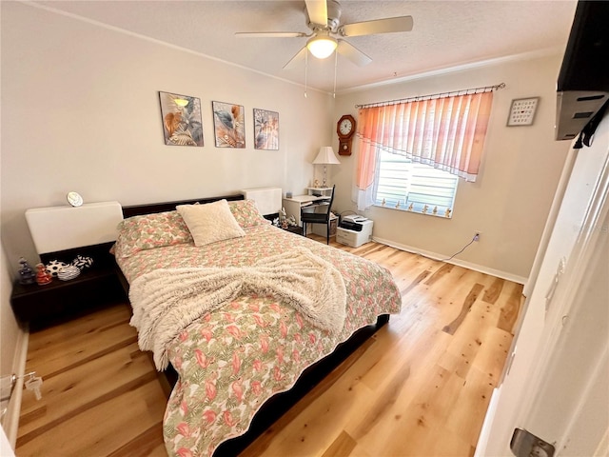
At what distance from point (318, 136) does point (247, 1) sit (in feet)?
8.27

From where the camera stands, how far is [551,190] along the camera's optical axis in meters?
2.48

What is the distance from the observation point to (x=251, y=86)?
10.2 ft

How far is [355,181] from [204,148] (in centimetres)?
238

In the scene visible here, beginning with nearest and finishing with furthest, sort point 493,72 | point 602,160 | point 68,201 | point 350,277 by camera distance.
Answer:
1. point 602,160
2. point 350,277
3. point 68,201
4. point 493,72

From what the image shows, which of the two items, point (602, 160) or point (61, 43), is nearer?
point (602, 160)

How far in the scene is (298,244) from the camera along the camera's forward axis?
2262mm

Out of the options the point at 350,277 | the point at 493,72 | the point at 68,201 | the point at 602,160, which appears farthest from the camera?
the point at 493,72

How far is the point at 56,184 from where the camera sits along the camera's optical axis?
2.08 m

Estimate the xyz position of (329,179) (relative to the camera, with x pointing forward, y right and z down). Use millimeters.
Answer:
(4512, 475, -922)

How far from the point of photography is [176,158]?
2.70 meters

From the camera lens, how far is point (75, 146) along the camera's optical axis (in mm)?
2113

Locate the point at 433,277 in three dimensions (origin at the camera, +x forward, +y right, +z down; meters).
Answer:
(2.91, 1.57, 0.60)

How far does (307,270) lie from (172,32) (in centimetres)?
247

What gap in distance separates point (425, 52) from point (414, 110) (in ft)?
2.72

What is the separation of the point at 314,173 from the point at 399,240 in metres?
1.84

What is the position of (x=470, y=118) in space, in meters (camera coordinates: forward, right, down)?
(2.83, 1.96, -1.30)

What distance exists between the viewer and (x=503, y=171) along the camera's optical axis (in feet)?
8.99

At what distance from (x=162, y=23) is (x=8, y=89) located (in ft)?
4.13

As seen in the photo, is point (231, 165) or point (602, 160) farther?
point (231, 165)

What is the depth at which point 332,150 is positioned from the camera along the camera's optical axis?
411cm

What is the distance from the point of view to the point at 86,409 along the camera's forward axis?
1362mm

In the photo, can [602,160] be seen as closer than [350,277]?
Yes
